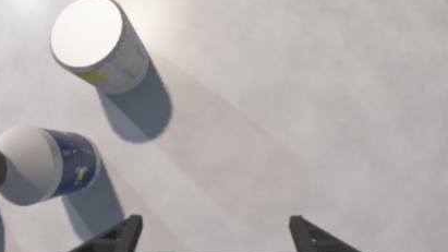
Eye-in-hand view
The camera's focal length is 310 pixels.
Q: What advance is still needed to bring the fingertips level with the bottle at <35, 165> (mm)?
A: 65 millimetres
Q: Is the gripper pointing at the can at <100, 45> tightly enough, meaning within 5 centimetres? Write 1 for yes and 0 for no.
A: 0
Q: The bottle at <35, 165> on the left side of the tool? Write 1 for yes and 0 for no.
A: 1
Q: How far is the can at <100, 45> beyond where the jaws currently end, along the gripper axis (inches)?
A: 4.8 inches
